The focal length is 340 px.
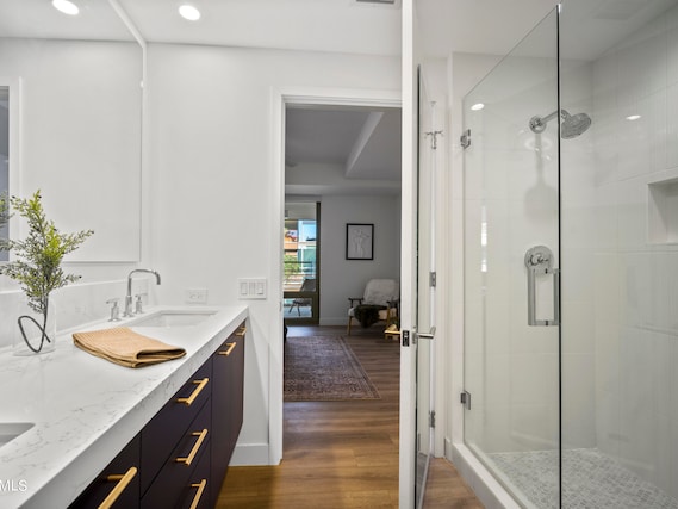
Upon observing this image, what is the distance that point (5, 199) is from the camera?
1.03m

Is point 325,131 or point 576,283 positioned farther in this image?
point 325,131

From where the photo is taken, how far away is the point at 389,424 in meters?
2.52

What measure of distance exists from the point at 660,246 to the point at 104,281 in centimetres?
251

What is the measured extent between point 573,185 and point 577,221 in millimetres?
187

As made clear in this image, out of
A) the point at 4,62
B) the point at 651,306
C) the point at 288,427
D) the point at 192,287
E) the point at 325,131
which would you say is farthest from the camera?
the point at 325,131

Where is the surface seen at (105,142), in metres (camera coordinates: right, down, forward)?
(-1.11, -0.53, 1.58)

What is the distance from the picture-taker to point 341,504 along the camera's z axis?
1.67 meters

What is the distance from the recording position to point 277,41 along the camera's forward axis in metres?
1.96

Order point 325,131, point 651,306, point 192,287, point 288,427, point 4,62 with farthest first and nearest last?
point 325,131 → point 288,427 → point 192,287 → point 651,306 → point 4,62

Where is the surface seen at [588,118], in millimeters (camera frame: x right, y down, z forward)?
(1264, -693, 1823)

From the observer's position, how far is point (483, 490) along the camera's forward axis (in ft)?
5.72

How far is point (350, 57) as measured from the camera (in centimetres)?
209

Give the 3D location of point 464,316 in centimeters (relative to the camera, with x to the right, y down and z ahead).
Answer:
(75, 37, 211)

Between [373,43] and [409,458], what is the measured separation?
6.80 feet

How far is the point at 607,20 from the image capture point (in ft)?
5.55

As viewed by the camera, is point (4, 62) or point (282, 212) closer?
point (4, 62)

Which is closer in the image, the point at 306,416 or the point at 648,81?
the point at 648,81

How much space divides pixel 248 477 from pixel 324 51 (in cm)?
247

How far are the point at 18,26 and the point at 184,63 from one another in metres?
0.96

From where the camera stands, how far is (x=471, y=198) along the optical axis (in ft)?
6.82

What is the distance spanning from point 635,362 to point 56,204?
103 inches

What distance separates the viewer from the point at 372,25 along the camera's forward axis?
6.06ft
